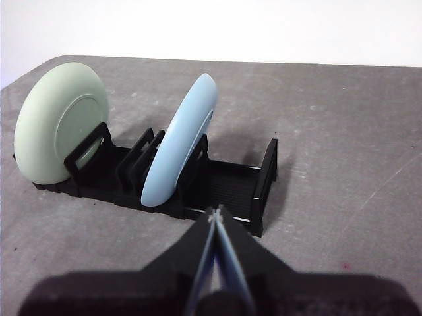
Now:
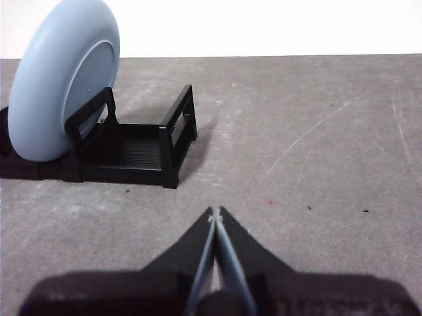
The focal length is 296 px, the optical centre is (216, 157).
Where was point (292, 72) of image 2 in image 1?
[375, 93]
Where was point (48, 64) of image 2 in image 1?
[174, 156]
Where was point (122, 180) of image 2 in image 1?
hidden
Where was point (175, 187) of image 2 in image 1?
[260, 236]
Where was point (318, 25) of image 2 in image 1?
[409, 36]
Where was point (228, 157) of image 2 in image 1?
[306, 205]
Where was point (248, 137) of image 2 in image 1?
[326, 183]
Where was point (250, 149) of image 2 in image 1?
[328, 199]
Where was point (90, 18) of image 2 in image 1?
[203, 108]
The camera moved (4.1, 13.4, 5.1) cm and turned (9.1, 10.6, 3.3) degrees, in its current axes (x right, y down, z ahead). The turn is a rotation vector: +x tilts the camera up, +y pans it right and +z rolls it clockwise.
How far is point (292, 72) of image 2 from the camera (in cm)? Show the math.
In image 1: (375, 93)
Lens distortion: small
Without the rotation = (375, 93) rotated by (-9.1, -10.6, -3.3) degrees = (305, 137)
Shift in y = 137 - 72 = 65 px
Pixels from centre = 137 - 157 = -20 px
Depth = (focal length × move down - pixels from centre × move ahead) / shift = (296 × 13.4 - (-20) × 5.1) / 65 = (3966.4 - (-102)) / 65 = 4068.4 / 65 = 62.6 cm
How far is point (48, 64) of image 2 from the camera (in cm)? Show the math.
In image 1: (174, 156)
Lens distortion: small
Without the rotation = (174, 156) rotated by (-9.1, -10.6, -3.3) degrees = (116, 209)
Shift in y = 209 - 64 = 145 px
Pixels from centre = 209 - 157 = 52 px
Depth = (focal length × move down - pixels from centre × move ahead) / shift = (296 × 13.4 - 52 × 5.1) / 145 = (3966.4 - 265.2) / 145 = 3701.2 / 145 = 25.5 cm
